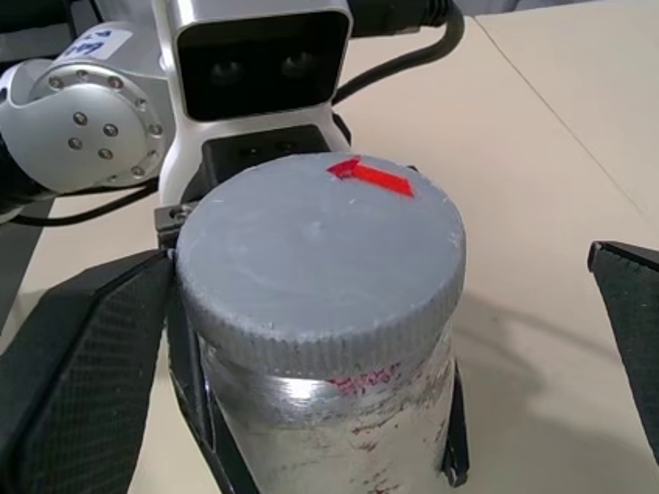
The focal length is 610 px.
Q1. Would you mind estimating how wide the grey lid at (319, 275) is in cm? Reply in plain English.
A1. 4.4 centimetres, roughly.

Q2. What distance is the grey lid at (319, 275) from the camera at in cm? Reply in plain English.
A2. Around 9.1 centimetres.

